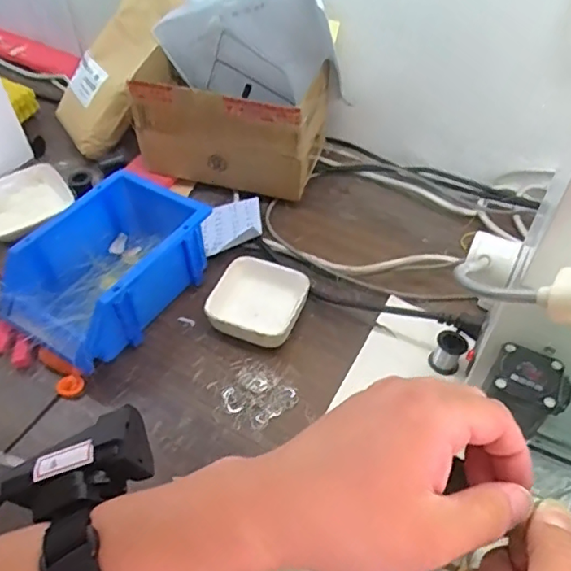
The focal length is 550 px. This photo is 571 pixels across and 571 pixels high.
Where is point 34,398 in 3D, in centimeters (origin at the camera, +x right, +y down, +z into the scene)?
(-22.0, 9.9, 48.7)

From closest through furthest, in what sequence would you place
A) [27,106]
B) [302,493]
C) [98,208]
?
1. [302,493]
2. [98,208]
3. [27,106]

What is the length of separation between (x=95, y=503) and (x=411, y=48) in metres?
0.557

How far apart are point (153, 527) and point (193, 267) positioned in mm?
328

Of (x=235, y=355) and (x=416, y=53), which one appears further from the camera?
(x=416, y=53)

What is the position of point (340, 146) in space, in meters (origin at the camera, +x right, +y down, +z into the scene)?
(0.072, -0.181, 0.723)

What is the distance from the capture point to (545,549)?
9.72 inches

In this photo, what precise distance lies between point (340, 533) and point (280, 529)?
2.5cm

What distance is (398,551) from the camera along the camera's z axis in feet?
0.774

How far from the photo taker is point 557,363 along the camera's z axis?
378 mm

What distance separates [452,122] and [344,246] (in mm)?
196

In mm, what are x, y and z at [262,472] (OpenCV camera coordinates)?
(-11, 86, 255)

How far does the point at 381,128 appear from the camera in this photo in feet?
2.239

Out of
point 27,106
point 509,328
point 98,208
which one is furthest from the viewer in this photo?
point 27,106

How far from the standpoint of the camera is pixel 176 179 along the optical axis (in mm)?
677

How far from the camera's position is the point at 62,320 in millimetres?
481

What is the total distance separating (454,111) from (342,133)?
0.134 meters

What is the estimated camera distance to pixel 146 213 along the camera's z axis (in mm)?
616

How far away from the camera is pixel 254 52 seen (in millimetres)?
616

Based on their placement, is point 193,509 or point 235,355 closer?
point 193,509

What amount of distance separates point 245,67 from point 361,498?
53.9 centimetres

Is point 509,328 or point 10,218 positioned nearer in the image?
point 509,328

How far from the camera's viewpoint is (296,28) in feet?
1.889
